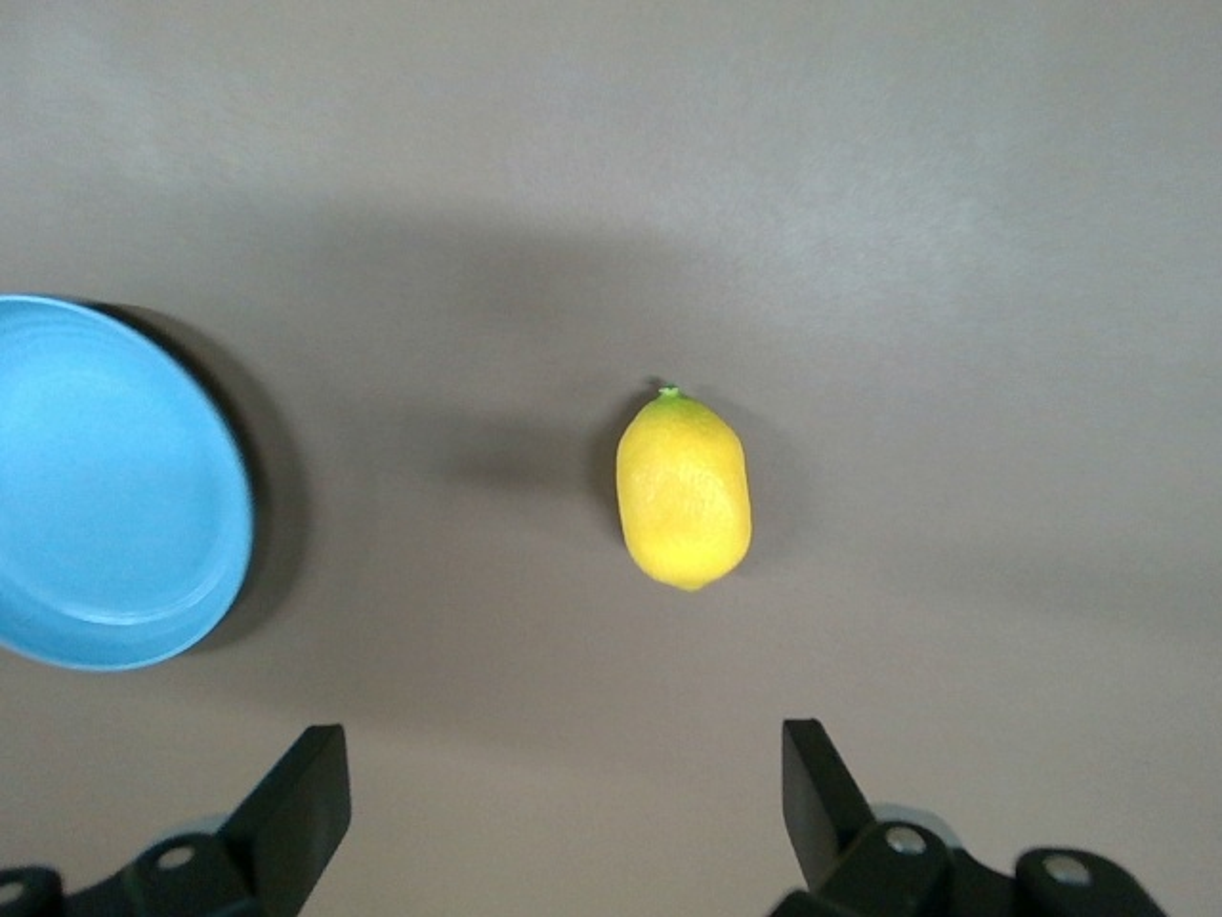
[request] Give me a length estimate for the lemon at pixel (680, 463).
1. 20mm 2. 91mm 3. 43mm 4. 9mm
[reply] 2
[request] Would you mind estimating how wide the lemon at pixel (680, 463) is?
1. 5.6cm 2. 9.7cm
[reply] 1
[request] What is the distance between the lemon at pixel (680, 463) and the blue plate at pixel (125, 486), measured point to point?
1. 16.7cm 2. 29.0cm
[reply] 2
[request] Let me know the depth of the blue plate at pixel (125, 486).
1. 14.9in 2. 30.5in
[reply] 1
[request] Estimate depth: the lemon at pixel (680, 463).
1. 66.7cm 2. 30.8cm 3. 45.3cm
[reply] 2
